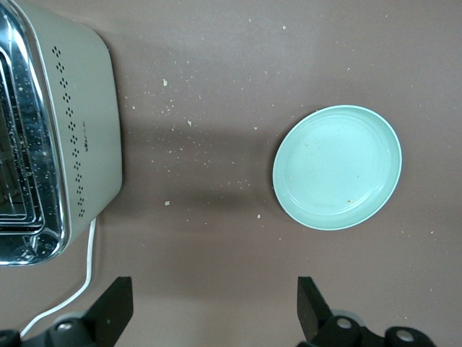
[request] Imagine arms parked at each side of the frame. Which arm, right or left, would need to stretch more to reach the toaster? Answer in JSON.
[reply] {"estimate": "right"}
[request] If the gripper must move toward the toaster, should it shift right or left in the camera image? Answer in JSON.
[reply] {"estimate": "left"}
